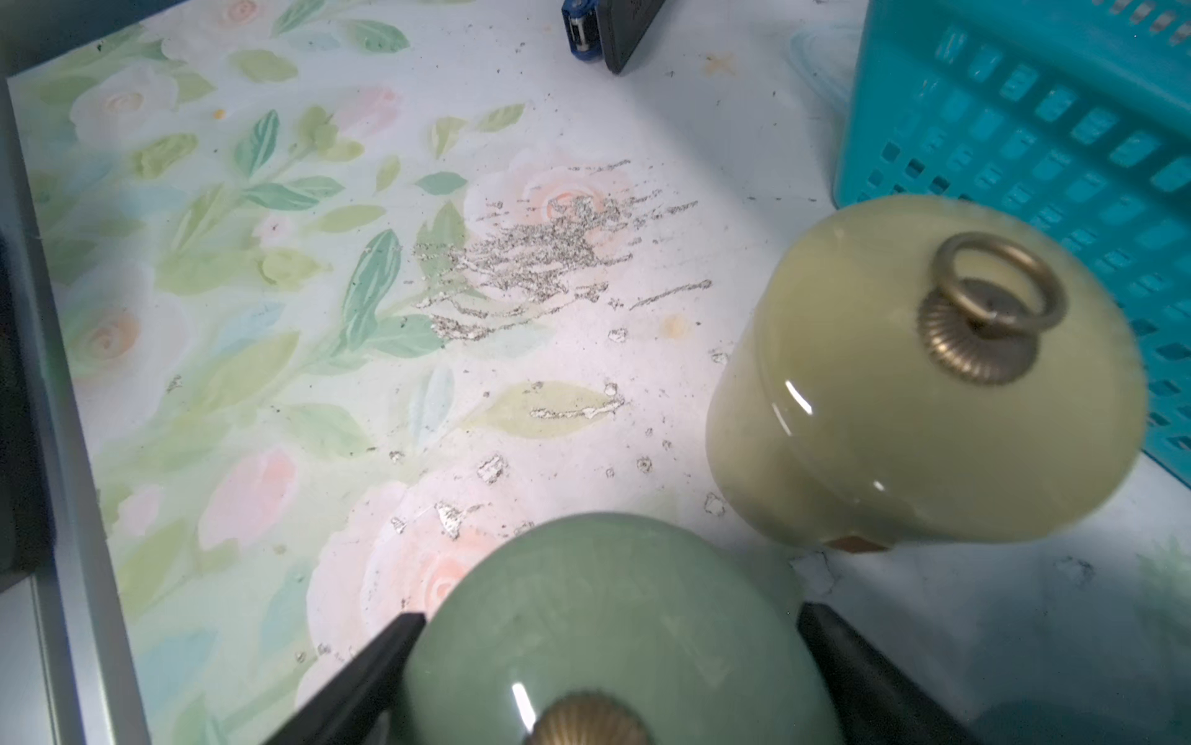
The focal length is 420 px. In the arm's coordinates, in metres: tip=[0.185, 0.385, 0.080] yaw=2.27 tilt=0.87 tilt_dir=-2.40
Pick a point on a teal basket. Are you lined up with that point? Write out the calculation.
Teal basket: pixel (1023, 104)
Spot straight below the gripper: (620, 606)
Gap right in the picture ≈ 0.127 m
Gap up in the picture ≈ 0.136 m
Picture right, in the arm's axes = (cos(yaw), sin(yaw)) = (cos(2.27), sin(2.27)) = (-0.644, 0.765)
Picture up, in the arm's axes = (-sin(yaw), cos(yaw)) = (-0.765, -0.644)
Move = gap right * picture right + gap up * picture up = 0.127 * (-0.644, 0.765) + 0.136 * (-0.765, -0.644) = (-0.186, 0.010) m
New position = tip + move = (0.185, 0.385) + (-0.186, 0.010) = (-0.001, 0.395) m
Distance to move = sqrt((-0.186)^2 + 0.010^2) = 0.186 m
Lined up (within 0.02 m)? 0.186 >= 0.02, so no
